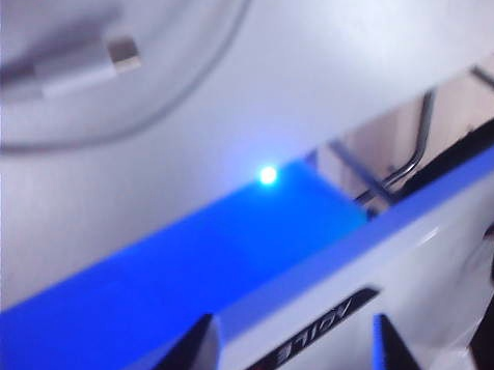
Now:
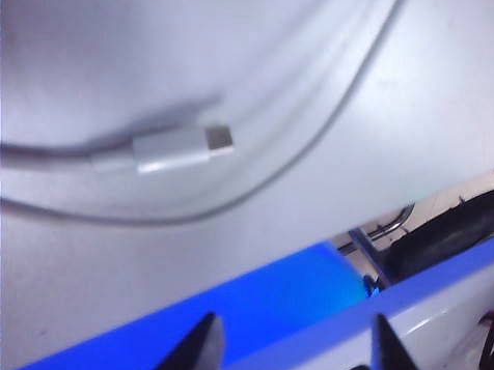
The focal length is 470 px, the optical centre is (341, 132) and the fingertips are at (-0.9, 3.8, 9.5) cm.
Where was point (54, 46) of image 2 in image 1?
out of view
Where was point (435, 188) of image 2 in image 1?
[405, 93]
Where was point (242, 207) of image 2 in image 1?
[167, 122]
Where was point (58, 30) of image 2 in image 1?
out of view
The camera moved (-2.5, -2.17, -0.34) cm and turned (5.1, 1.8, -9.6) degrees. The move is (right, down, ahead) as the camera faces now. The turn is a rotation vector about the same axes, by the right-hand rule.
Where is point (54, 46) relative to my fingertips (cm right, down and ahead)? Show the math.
Same point in image 1: out of view, so can't triangulate
Depth ≈ 9.9 cm
Right of the camera = (x − centre x) × depth / focal length = (54 − 341) × 9.9 / 470 = -6.0 cm
Down from the camera = (y − centre y) × depth / focal length = (46 − 132) × 9.9 / 470 = -1.8 cm
From the fingertips = (right, down, depth) − fingertips = (-6.0, -1.8, 9.9) − (-0.9, 3.8, 9.5) = (-5.1, -5.6, 0.4) cm
Would closing now pinch that exact spot? no
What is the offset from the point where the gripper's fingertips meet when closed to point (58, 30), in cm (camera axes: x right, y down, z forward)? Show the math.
Same point in image 1: out of view, so can't triangulate
Depth ≈ 9.7 cm
Right of the camera = (x − centre x) × depth / focal length = (58 − 341) × 9.7 / 470 = -5.8 cm
Down from the camera = (y − centre y) × depth / focal length = (30 − 132) × 9.7 / 470 = -2.1 cm
From the fingertips = (right, down, depth) − fingertips = (-5.8, -2.1, 9.7) − (-0.9, 3.8, 9.5) = (-4.9, -5.9, 0.2) cm
Would closing now pinch that exact spot? no
